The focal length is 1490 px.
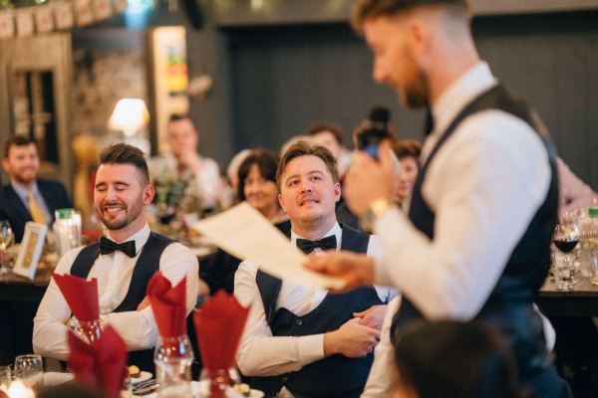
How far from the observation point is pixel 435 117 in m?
3.03

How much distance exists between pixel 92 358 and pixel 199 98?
10805 millimetres

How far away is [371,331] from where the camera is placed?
4777 millimetres

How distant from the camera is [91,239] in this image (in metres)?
8.91

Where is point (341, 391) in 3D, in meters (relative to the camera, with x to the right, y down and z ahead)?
(0.14, 0.64, 4.93)

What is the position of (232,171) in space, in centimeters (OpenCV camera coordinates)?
(-49, -20, 1102)

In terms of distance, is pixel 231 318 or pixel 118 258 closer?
pixel 231 318

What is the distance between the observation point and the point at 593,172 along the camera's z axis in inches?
517

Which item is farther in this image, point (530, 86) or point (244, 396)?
point (530, 86)

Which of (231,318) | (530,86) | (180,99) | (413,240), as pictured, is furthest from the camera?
(180,99)

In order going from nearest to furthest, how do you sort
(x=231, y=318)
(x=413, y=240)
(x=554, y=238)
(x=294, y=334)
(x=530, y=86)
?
(x=413, y=240) < (x=231, y=318) < (x=294, y=334) < (x=554, y=238) < (x=530, y=86)

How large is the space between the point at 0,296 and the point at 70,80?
6564 mm

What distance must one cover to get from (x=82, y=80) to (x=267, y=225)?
16365 mm

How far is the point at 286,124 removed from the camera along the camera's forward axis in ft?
47.4

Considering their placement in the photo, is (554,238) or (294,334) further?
(554,238)

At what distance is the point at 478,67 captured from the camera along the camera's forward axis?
297 cm

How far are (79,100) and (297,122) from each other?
581cm

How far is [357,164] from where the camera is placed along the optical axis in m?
2.98

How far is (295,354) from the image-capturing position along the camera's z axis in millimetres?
4872

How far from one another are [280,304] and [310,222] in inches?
13.3

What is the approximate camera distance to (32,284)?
23.7 ft

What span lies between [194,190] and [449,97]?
794cm

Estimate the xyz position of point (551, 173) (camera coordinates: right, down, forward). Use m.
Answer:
(0.50, -0.05, 2.93)
